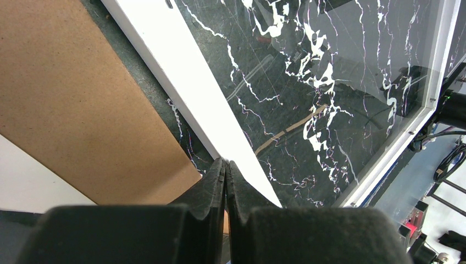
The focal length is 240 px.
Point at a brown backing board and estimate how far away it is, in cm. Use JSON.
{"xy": [79, 118], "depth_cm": 11.3}
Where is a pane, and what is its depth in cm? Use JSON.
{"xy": [317, 64], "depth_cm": 20.6}
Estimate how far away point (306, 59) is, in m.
0.195
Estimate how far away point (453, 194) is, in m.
1.854
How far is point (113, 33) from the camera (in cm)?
11.0
